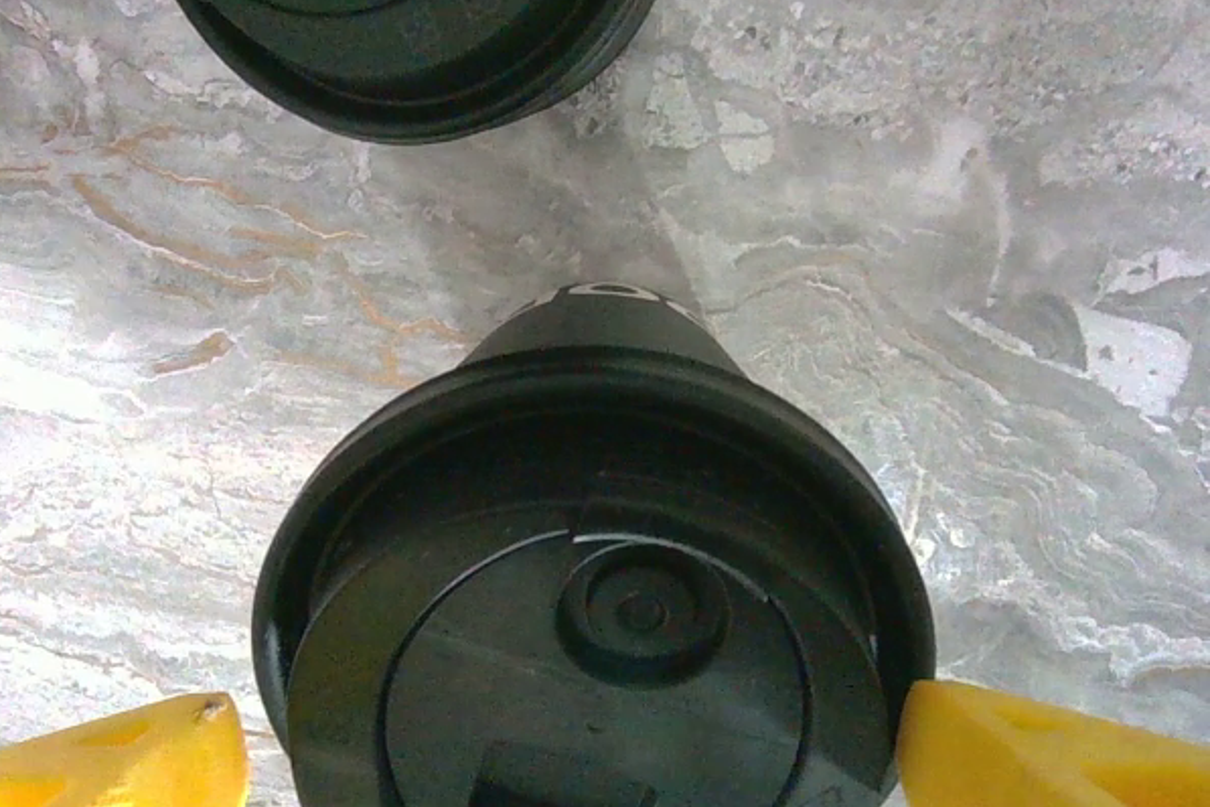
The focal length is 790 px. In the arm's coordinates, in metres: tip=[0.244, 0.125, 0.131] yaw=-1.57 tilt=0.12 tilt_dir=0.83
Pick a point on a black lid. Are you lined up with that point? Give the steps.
Black lid: pixel (592, 649)
Spot straight below the gripper: (573, 726)
Gap right in the image ≈ 0.002 m
Gap up in the image ≈ 0.010 m
Image right, in the arm's axes = (cos(yaw), sin(yaw)) = (cos(-1.57), sin(-1.57)) = (0.001, -1.000)
Image up, in the arm's axes = (-sin(yaw), cos(yaw)) = (1.000, 0.001)
Move = gap right · image right + gap up · image up = 0.002 · (0.001, -1.000) + 0.010 · (1.000, 0.001) = (0.010, -0.002) m
Target = tip + move = (0.244, 0.125) + (0.010, -0.002) = (0.254, 0.123) m
Length of the move = √(0.010² + (-0.002)²) = 0.010 m
Lined up (within 0.02 m)? 0.010 < 0.02, so yes
